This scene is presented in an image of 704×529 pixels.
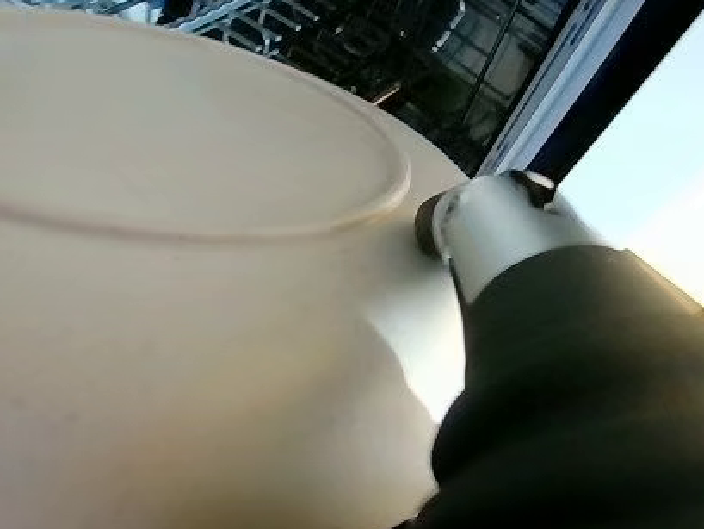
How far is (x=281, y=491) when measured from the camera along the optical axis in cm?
7.4

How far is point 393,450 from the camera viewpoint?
86mm

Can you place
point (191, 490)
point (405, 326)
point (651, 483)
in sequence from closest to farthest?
point (651, 483) → point (191, 490) → point (405, 326)

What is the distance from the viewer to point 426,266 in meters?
0.107

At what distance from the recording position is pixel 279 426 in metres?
0.077

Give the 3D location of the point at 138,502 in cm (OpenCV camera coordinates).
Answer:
(-2.8, 3.2, 6.7)

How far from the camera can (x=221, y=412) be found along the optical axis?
0.074 m

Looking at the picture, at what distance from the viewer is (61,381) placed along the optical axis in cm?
6.7

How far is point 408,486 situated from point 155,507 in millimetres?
41

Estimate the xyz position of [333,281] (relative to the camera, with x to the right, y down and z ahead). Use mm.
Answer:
(-3, 3, 93)

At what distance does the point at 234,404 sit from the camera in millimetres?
75

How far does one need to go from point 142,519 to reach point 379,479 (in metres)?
0.037

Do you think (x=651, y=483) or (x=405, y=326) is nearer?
(x=651, y=483)

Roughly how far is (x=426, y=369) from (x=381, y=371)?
0.42 inches

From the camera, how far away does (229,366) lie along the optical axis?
0.076 m
